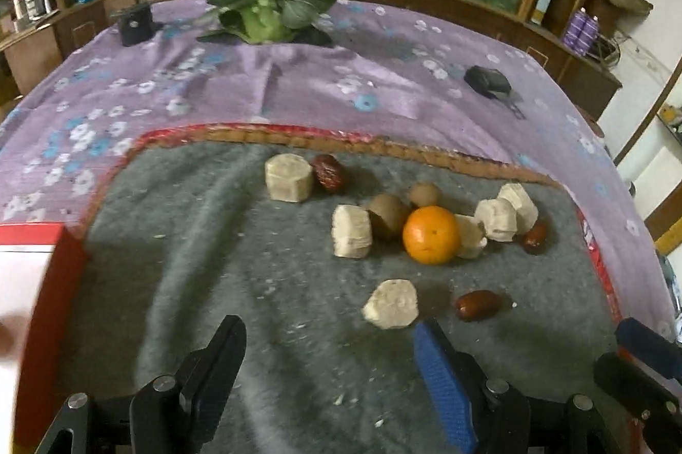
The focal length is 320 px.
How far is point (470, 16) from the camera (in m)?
0.956
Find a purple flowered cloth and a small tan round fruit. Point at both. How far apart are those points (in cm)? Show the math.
Purple flowered cloth: pixel (390, 77), depth ≈ 28.2 cm
Small tan round fruit: pixel (388, 211), depth ≈ 17.5 cm
Offset in the image plane ≈ 15.4 cm
Depth offset = 28.2 - 17.5 = 10.7 cm
Distance = √(offset in the image plane² + depth offset²) = √(15.4² + 10.7²) = 18.8 cm
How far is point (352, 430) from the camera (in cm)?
12.9
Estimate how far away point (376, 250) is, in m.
0.184
